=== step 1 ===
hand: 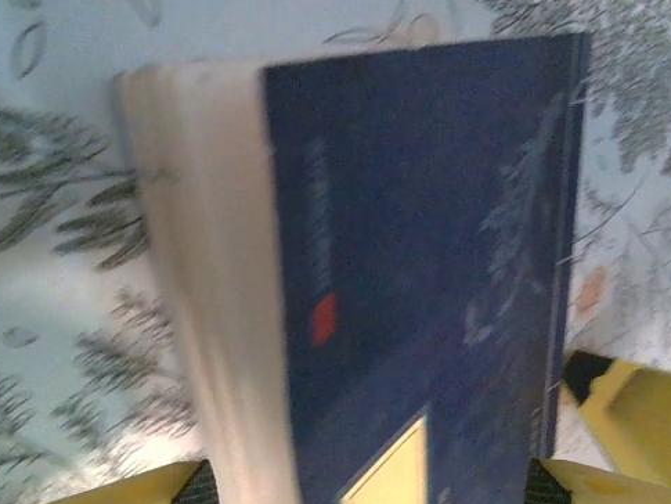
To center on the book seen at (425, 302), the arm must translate right.
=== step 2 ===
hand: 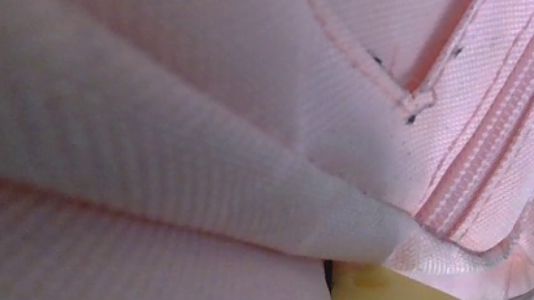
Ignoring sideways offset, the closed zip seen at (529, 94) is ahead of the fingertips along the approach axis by one inch.
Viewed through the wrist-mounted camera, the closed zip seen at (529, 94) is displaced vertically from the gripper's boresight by one inch up.
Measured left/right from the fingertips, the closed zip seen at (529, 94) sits two inches right.
